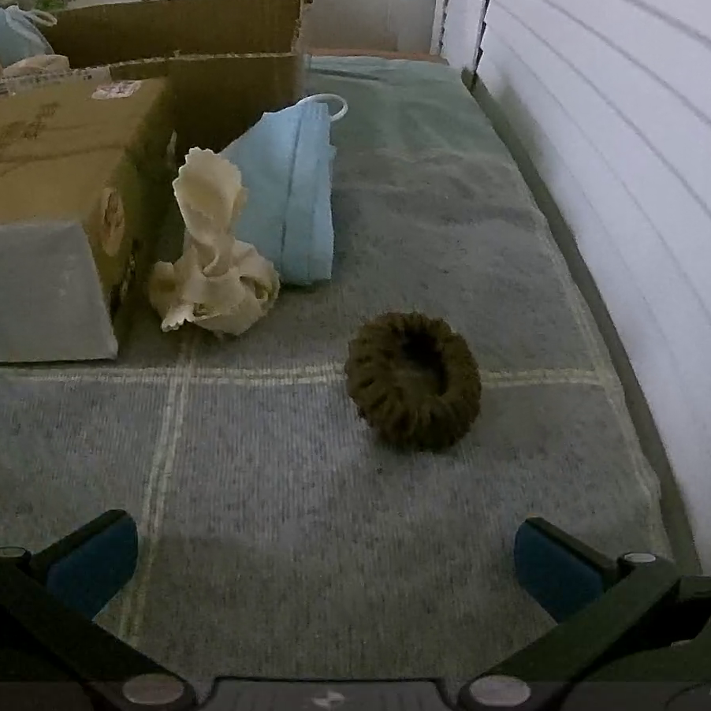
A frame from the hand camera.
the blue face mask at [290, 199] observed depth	21 cm
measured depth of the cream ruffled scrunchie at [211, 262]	17 cm
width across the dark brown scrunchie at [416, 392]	4 cm
